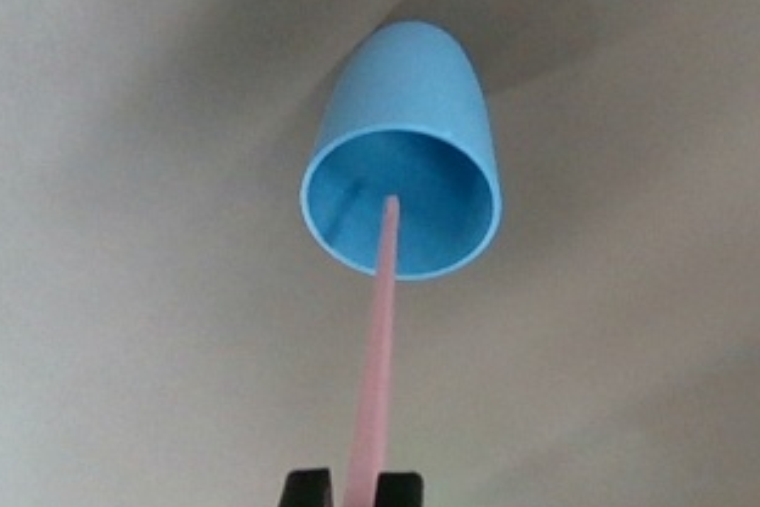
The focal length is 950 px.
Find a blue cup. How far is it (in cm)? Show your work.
Location: (408, 152)
Opposite edges: (373, 34), (414, 279)
Size in the image = √((414 − 373)² + (279 − 34)²) = 248 px
True size ≈ 10.8 cm
Depth = focal length × true size ÷ size in the image = 950 × 10.8 ÷ 248 = 41.4 cm
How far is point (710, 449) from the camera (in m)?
0.614
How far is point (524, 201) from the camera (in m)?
0.493
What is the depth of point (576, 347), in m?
0.560
